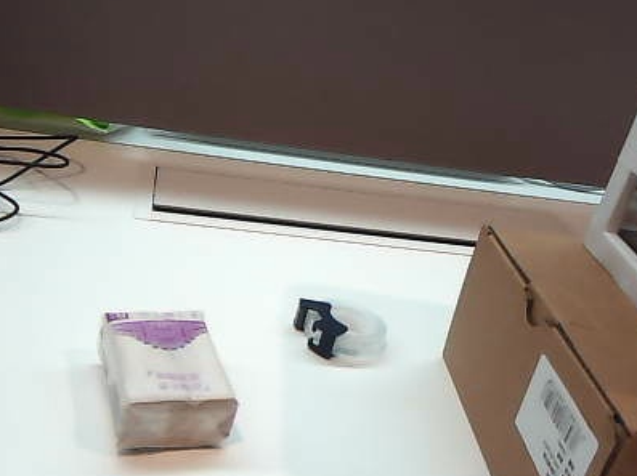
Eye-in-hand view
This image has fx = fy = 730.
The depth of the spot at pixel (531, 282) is 14 inches.
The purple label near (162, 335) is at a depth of 14 inches.
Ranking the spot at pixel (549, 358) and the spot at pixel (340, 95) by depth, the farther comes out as the spot at pixel (340, 95).
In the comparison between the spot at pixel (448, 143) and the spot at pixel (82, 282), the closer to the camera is the spot at pixel (82, 282).
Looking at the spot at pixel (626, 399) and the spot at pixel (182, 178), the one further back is the spot at pixel (182, 178).
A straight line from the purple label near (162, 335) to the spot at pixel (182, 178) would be 11 inches long.
